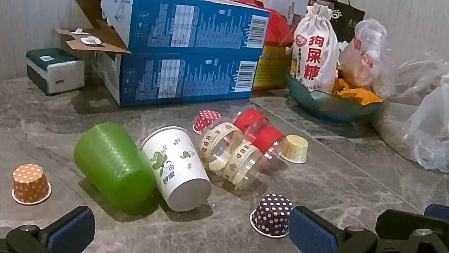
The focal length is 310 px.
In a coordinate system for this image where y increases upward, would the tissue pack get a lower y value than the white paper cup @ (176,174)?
no
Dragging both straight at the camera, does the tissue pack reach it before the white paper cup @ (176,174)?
no
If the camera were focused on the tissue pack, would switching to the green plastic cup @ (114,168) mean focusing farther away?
no
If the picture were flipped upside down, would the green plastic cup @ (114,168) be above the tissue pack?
yes
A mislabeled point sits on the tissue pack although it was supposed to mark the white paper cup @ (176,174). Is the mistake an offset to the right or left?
left
